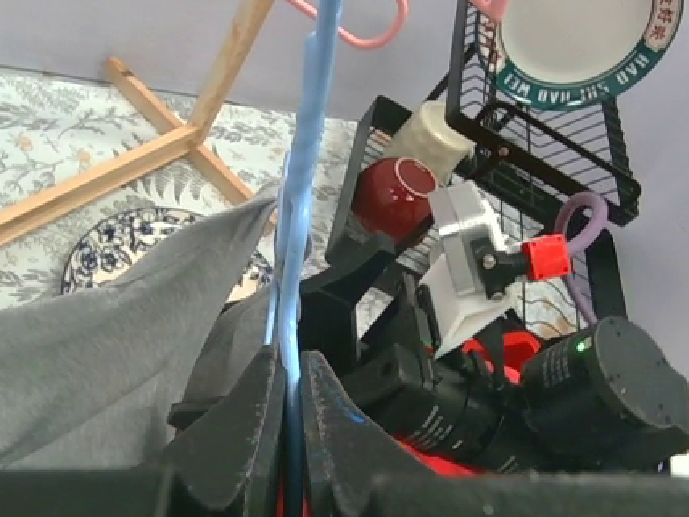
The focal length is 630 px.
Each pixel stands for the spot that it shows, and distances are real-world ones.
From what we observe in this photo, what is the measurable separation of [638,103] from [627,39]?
0.271 m

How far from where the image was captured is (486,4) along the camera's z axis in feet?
1.129

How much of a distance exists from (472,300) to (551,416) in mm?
74

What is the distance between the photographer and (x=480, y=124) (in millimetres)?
558

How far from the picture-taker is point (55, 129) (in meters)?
0.642

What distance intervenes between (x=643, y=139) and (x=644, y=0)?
30.6 cm

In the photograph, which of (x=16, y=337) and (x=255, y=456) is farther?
(x=16, y=337)

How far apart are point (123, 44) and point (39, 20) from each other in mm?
91

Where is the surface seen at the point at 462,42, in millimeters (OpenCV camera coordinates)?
(115, -212, 639)

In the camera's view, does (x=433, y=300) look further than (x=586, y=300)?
No

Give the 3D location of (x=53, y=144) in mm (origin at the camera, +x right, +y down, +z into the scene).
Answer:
(-298, -117, 630)

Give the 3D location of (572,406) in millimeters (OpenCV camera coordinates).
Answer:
(107, 70, 302)

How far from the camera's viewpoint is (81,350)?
0.402 m

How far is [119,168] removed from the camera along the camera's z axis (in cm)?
60.5

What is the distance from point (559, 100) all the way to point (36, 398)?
2.052 ft

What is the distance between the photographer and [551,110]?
2.452ft

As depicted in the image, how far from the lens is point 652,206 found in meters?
0.917

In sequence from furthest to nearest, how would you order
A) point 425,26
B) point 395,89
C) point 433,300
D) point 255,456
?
point 395,89 → point 425,26 → point 433,300 → point 255,456

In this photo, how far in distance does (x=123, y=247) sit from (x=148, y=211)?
0.155 feet

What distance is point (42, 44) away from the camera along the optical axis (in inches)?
26.45

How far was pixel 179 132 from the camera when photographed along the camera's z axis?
0.665 meters

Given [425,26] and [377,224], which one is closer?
[377,224]

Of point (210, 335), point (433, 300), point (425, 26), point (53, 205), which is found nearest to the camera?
point (433, 300)
